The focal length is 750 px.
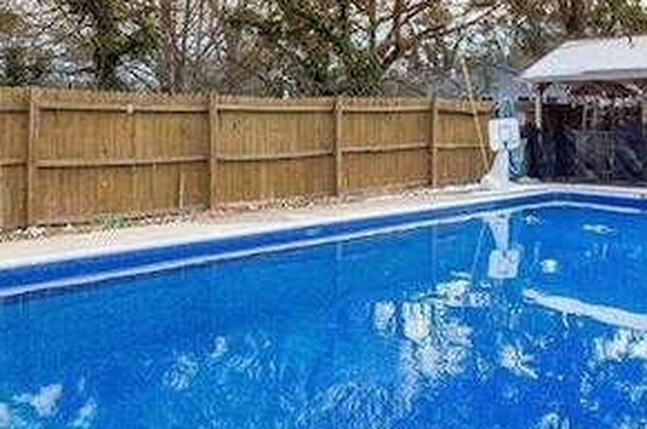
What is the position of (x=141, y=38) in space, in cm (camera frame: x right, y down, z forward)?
(-332, -321, 1337)

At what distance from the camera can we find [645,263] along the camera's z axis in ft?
28.6

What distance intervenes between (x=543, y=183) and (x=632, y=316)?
8665 millimetres

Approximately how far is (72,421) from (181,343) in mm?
1503

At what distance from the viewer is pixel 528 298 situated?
283 inches

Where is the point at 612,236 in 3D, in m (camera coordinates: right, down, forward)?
(3.98, 0.29, 10.35)

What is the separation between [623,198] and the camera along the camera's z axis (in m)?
13.1

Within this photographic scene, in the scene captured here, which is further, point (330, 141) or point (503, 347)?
point (330, 141)

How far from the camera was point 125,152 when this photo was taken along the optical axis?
31.5 feet

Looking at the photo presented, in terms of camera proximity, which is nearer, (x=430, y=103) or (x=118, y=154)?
(x=118, y=154)

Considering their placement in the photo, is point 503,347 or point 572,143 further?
point 572,143

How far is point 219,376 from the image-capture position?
203 inches

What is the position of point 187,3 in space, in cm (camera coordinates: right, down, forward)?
(-280, -437, 1507)

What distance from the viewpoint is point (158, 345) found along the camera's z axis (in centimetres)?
578

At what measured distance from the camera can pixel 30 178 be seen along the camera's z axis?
867 cm

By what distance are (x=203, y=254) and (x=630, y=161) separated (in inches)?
368

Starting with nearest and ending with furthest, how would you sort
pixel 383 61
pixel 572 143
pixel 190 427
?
pixel 190 427, pixel 572 143, pixel 383 61

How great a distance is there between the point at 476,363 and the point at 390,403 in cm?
98

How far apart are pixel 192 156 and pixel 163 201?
0.74 meters

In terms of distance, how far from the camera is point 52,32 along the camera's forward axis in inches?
548

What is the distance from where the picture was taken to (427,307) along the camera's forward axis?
22.6ft

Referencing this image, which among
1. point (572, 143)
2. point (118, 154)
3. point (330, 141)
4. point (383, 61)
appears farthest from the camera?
point (383, 61)

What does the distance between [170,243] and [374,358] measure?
3708 millimetres
